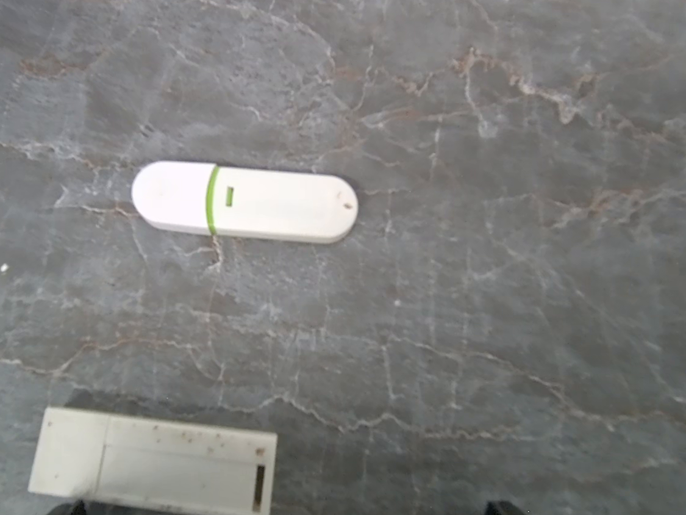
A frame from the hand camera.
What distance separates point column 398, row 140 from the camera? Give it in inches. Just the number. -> 5.0
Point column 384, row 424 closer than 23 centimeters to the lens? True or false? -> True
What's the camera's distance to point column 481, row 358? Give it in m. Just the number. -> 0.112
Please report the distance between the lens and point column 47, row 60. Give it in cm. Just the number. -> 12.0
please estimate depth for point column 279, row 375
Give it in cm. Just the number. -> 10.3
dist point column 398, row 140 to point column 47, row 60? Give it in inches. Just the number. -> 4.4
